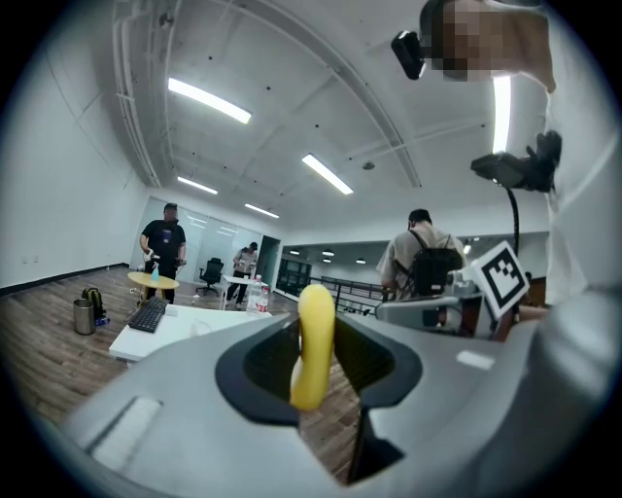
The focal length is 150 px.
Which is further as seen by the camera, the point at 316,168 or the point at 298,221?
the point at 298,221

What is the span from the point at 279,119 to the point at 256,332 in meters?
3.209

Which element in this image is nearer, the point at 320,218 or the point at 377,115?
the point at 377,115

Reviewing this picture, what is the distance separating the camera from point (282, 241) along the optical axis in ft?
20.599

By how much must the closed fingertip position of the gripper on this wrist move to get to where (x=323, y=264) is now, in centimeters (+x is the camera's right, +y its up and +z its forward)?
(54.5, -91.1, 595.4)

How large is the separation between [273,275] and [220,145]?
4.804 meters

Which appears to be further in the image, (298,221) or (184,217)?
(298,221)

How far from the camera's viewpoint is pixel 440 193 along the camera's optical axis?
2.464 metres

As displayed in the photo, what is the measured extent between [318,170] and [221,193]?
4301mm

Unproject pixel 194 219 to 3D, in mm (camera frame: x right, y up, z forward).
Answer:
(-3886, 737, 4158)

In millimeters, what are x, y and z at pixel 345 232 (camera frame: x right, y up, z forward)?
(1000, 233, 4033)

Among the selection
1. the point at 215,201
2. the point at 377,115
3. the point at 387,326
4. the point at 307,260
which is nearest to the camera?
the point at 387,326

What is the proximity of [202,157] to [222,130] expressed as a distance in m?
1.522

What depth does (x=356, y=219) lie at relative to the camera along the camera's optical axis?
153.13 inches

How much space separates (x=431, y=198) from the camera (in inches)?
101.99

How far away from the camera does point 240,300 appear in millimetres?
3382

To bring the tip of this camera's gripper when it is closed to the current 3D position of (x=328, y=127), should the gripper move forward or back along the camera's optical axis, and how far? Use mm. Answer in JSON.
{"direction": "forward", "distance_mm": 2158}

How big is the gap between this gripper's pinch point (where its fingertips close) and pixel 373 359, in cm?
5.6

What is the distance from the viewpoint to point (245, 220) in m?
5.412

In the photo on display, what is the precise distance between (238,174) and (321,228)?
3251mm

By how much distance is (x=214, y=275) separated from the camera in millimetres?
3702

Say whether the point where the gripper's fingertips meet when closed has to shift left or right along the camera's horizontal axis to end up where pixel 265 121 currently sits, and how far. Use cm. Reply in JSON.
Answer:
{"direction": "left", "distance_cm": 85.8}

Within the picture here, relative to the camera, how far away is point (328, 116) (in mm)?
2021

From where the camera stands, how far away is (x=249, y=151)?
317.3 cm

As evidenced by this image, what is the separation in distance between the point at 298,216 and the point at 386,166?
379.5 centimetres

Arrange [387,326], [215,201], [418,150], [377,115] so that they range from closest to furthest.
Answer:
[387,326]
[377,115]
[418,150]
[215,201]

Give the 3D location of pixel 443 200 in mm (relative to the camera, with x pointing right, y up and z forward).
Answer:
(2850, 861, 2411)
